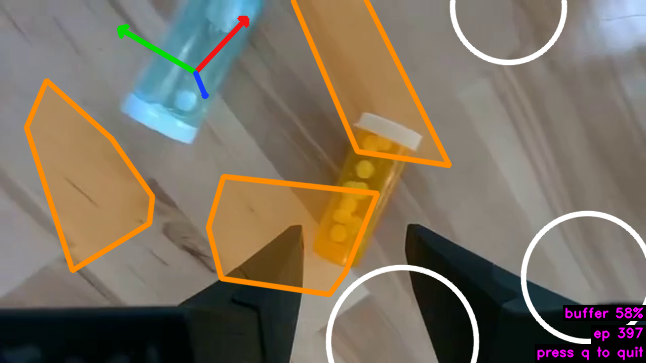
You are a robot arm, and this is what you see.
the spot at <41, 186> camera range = 13 cm.
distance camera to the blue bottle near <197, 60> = 12 cm.
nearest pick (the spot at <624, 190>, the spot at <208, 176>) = The spot at <208, 176>.
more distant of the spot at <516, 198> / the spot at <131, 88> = The spot at <516, 198>.
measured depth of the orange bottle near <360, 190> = 13 cm.
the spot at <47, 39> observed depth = 12 cm.
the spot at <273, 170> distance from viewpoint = 14 cm.
